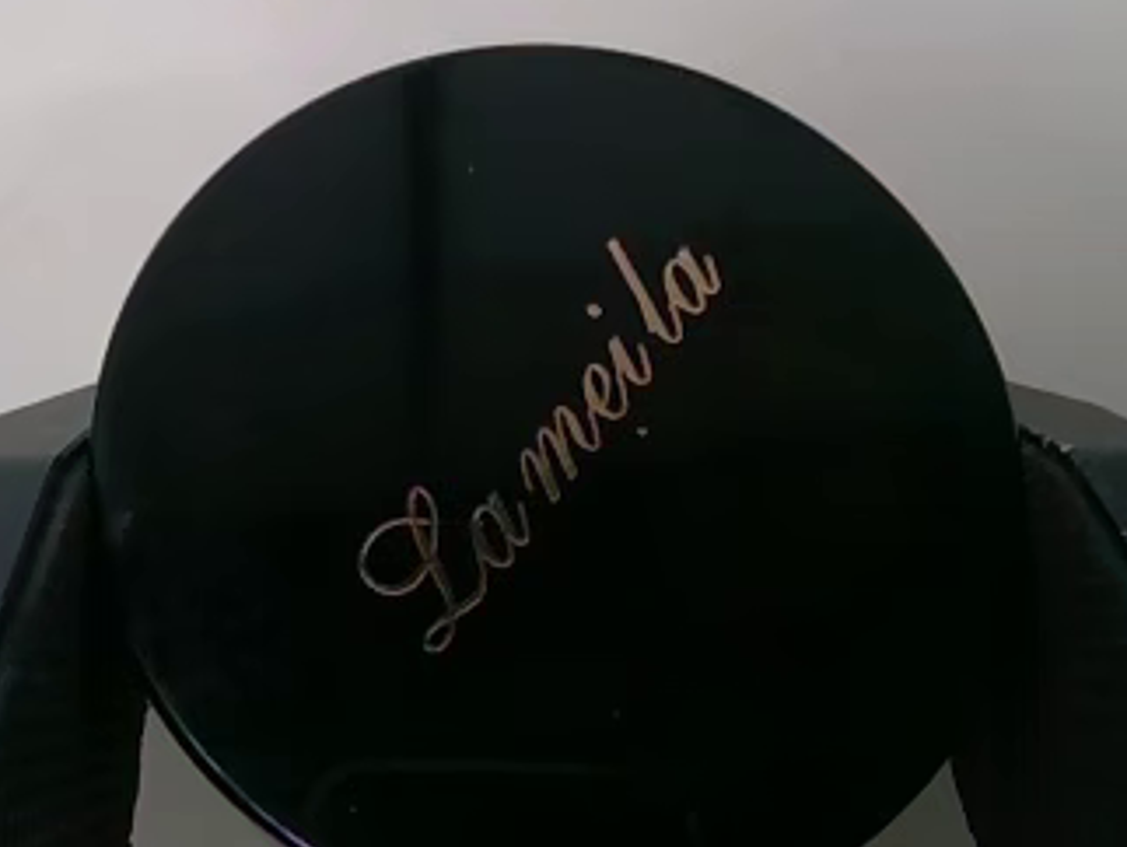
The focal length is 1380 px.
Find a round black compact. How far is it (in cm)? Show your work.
Pixel: (554, 446)
Endpoints: (122, 579), (1007, 402)
Size in pixels = sqrt((1007 - 122)^2 + (579 - 402)^2) = 903 px
Physical size ≈ 5.0 cm
Depth = focal length * physical size / size in pixels = 1380 * 5.0 / 903 = 7.6 cm
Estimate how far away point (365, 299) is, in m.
0.078
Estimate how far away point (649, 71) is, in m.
0.083
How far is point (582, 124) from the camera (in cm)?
8.2
